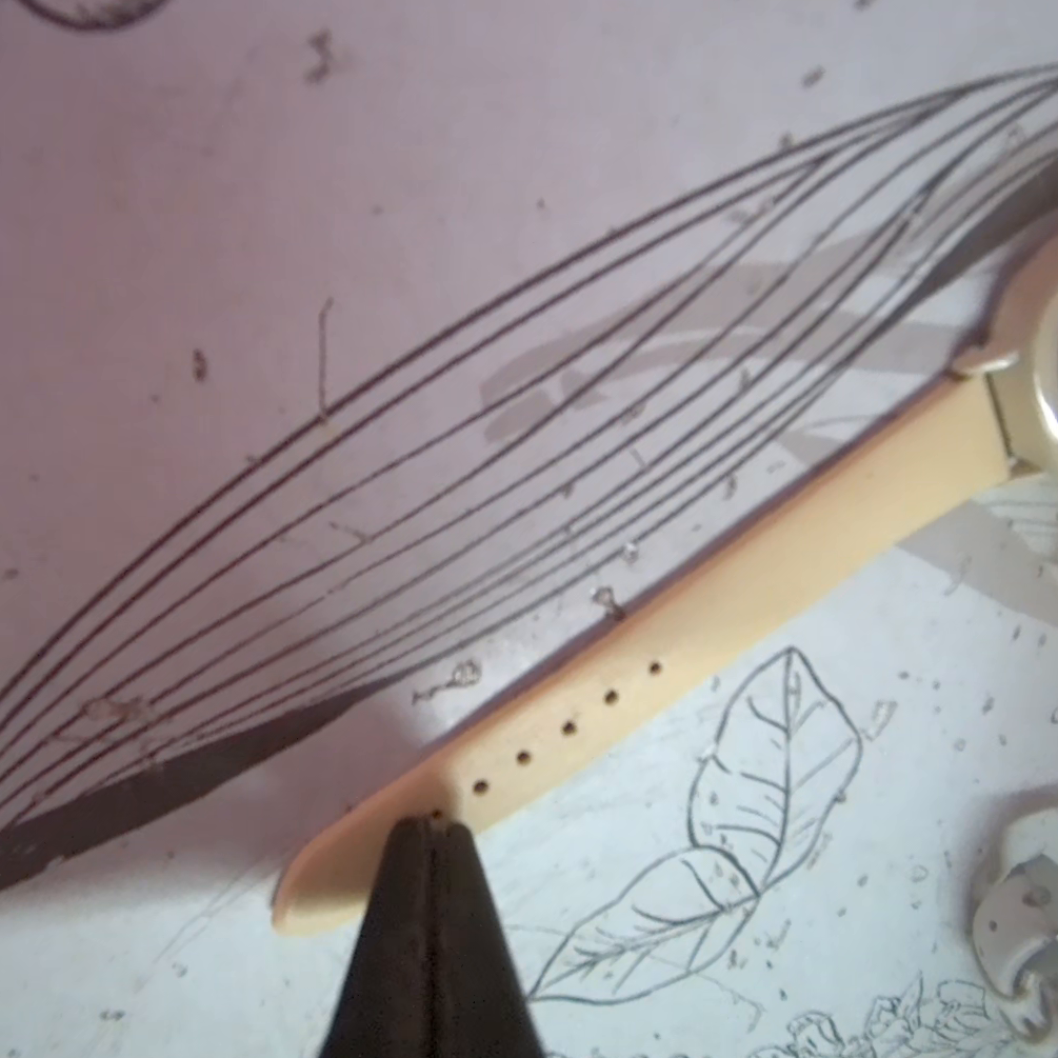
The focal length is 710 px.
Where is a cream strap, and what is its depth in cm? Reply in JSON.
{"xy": [934, 459], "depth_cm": 9.5}
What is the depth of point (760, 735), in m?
0.105
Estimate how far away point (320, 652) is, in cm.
8.6
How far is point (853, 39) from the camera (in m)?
0.078
